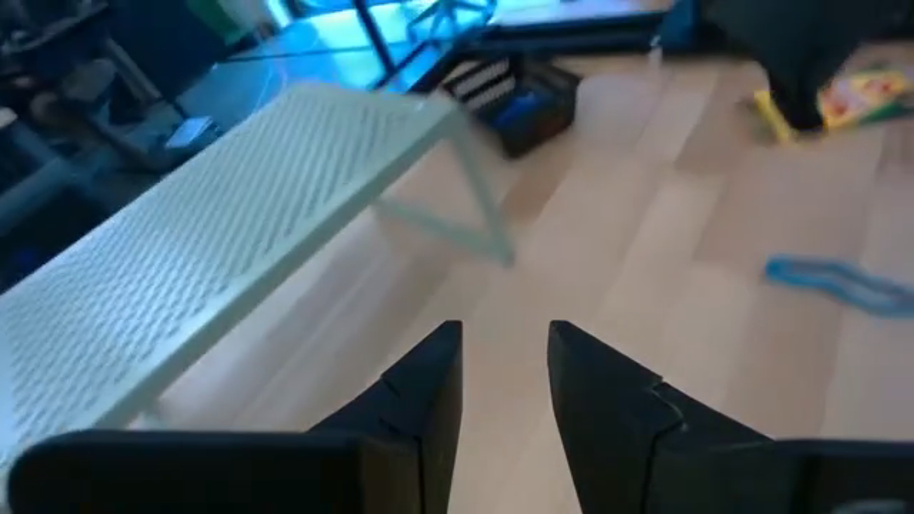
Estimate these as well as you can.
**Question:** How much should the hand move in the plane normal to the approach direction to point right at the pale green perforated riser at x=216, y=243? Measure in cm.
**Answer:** 16.7 centimeters left; 3.4 centimeters down

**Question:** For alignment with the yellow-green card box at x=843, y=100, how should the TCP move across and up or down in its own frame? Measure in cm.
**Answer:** 31.1 centimeters right; 5.1 centimeters up

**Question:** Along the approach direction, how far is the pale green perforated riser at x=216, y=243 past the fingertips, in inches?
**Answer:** 7.2 inches

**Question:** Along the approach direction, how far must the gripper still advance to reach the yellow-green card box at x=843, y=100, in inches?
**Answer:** 12.4 inches

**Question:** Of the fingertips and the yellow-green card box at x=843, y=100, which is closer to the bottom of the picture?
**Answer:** the fingertips

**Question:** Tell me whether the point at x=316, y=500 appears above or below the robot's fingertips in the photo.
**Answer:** below

